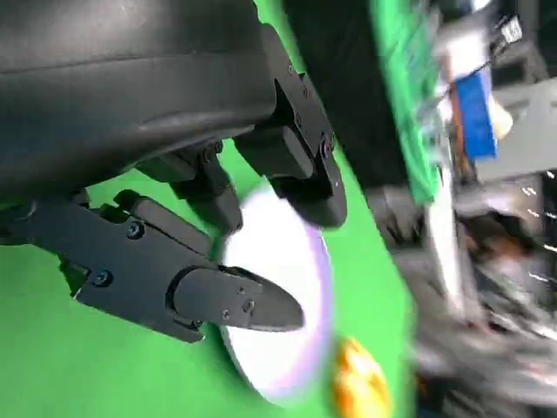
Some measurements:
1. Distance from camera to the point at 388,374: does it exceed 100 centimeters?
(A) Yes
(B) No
B
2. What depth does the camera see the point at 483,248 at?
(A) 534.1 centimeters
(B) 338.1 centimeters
B
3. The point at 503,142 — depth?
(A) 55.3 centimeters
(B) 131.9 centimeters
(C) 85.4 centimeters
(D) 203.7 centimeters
B
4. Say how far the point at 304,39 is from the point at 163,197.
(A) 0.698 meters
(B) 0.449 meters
A
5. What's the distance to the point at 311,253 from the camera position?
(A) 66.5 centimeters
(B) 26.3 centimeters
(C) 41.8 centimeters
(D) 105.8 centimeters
C
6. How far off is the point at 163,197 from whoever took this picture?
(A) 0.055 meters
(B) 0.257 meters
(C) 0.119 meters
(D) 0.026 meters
B
